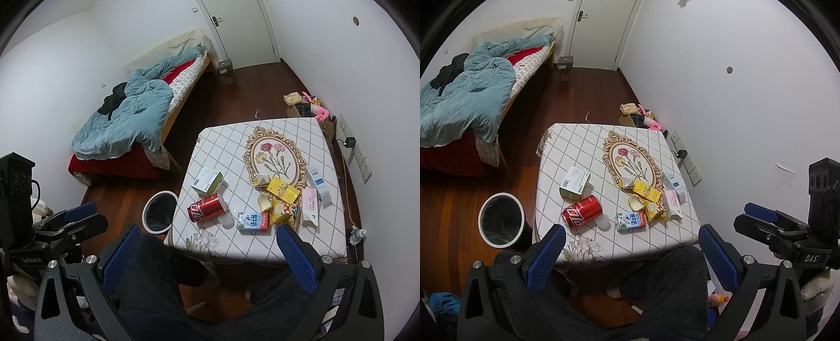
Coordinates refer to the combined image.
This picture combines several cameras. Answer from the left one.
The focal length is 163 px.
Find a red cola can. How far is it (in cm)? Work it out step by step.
Position in the image: (206, 207)
Edge pixels: (202, 199), (211, 218)
Apparent size = √((211 − 202)² + (218 − 199)²) = 21 px
True size ≈ 6.5 cm
Depth = focal length × true size / apparent size = 163 × 6.5 / 21 = 50.5 cm
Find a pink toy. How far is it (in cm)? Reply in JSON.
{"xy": [322, 114], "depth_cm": 86.6}
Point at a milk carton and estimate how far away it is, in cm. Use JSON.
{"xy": [253, 221], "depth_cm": 42.4}
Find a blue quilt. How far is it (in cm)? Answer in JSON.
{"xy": [126, 118], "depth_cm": 107.3}
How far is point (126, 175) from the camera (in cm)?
137.8
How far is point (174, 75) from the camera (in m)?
1.601
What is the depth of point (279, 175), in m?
0.504
